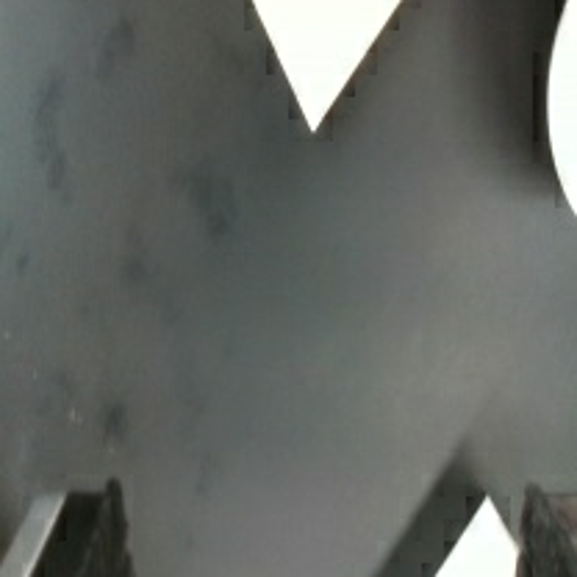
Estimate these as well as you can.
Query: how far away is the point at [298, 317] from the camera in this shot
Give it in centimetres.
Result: 16.3 cm.
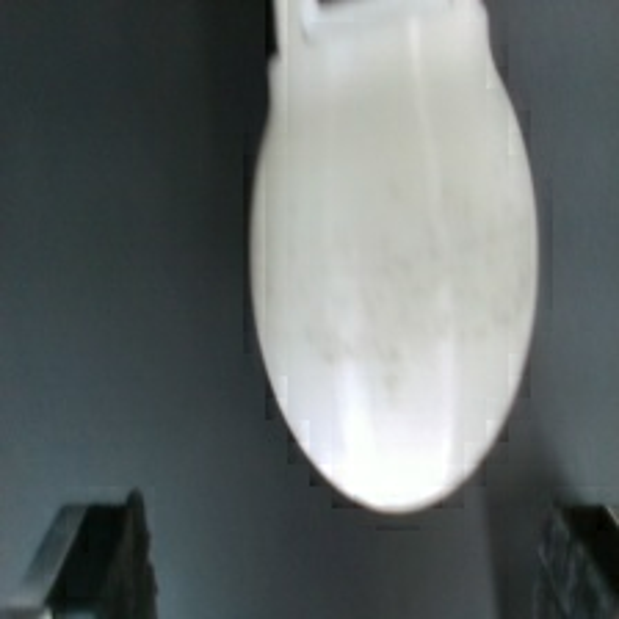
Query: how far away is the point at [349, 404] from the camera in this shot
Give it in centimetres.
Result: 7.5 cm.
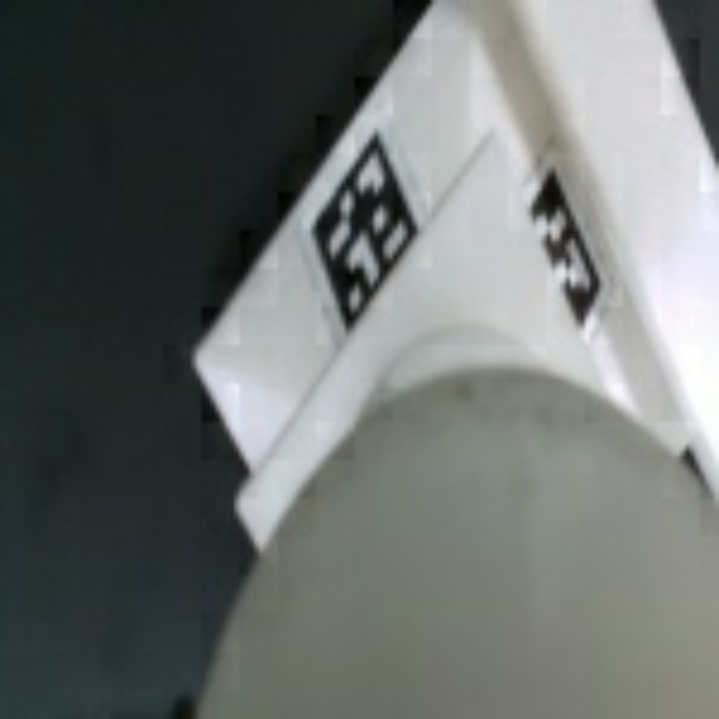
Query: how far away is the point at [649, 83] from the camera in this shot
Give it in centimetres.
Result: 14.7 cm.
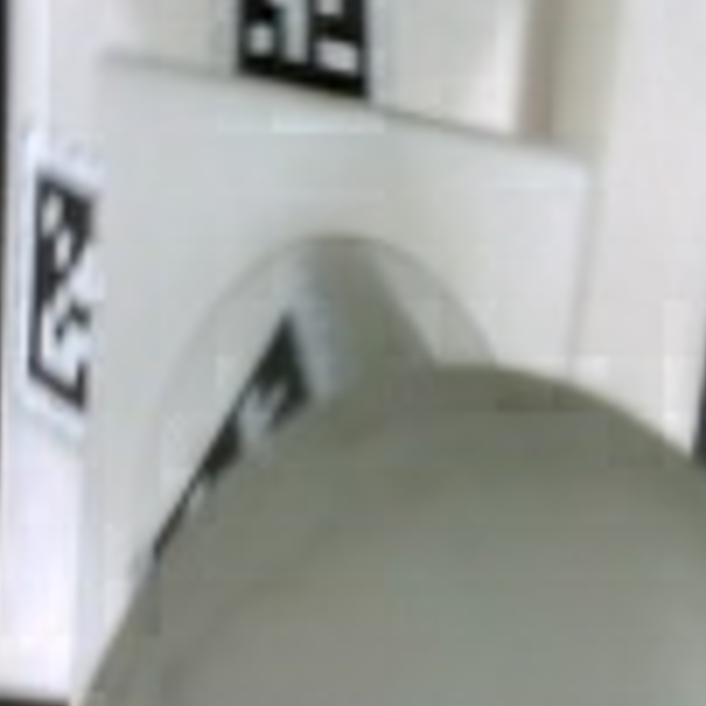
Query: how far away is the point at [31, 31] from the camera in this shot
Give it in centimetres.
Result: 16.5 cm.
